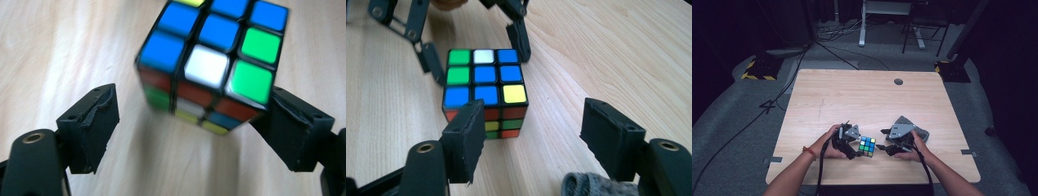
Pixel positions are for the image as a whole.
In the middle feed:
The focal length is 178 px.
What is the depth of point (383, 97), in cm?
17.0
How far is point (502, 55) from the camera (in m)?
0.142
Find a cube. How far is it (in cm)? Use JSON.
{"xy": [486, 91], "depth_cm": 10.4}
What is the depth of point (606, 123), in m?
0.076
